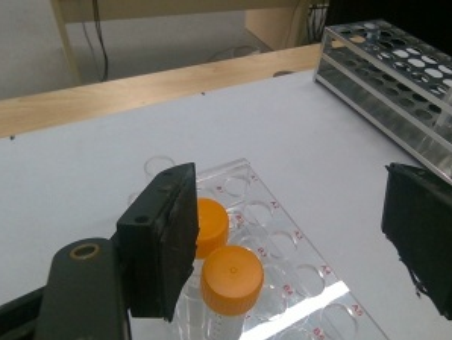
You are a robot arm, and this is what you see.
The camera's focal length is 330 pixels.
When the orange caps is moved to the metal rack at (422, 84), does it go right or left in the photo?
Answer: Right
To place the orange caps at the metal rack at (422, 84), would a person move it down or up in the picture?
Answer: Up
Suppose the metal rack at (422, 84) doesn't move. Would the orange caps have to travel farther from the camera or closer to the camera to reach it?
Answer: Farther
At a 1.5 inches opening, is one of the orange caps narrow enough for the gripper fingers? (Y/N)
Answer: Y
